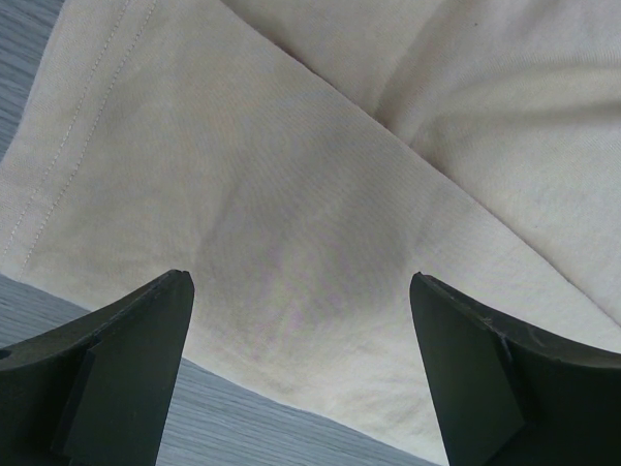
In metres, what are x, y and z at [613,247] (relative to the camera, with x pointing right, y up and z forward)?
(0.132, -0.006, 0.175)

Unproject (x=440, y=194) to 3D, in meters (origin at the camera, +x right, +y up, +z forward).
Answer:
(0.052, 0.015, 0.163)

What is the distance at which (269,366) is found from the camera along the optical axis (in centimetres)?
18.5

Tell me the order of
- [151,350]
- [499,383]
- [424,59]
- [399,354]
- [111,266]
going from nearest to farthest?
[499,383], [151,350], [424,59], [111,266], [399,354]

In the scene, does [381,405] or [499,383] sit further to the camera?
[381,405]

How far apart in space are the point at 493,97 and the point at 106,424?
159mm

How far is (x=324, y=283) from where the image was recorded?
174 mm

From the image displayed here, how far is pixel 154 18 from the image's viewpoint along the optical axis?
0.137m

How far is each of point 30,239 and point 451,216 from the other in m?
0.171

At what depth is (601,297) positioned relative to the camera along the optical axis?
0.599ft

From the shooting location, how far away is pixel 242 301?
17.4cm

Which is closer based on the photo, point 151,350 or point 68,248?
point 151,350

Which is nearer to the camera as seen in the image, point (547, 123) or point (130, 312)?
point (130, 312)

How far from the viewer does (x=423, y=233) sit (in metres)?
0.168

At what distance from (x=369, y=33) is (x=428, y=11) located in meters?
0.022

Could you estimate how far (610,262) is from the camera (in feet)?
0.581

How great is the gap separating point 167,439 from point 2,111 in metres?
0.162

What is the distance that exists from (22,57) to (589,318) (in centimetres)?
25.5

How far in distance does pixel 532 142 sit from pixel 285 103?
0.320 feet

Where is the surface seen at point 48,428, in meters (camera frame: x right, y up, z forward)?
(-0.043, -0.032, 0.066)

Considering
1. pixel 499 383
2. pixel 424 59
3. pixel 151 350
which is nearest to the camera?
pixel 499 383

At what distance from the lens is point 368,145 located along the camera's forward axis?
0.509 feet

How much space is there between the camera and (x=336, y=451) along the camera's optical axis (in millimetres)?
208
